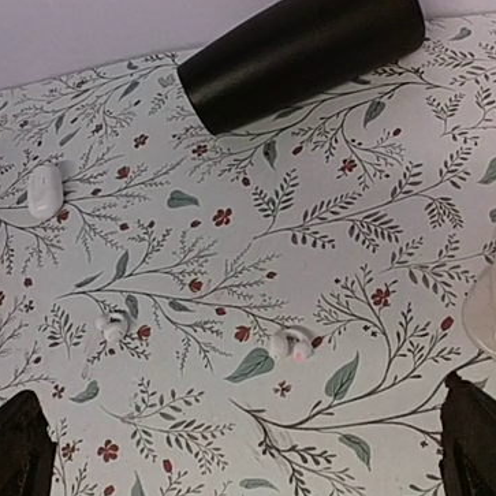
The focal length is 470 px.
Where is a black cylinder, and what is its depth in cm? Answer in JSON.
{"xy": [355, 19], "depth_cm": 35.4}
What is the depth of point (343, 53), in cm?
36.8
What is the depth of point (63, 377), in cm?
32.7
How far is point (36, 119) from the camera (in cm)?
56.3
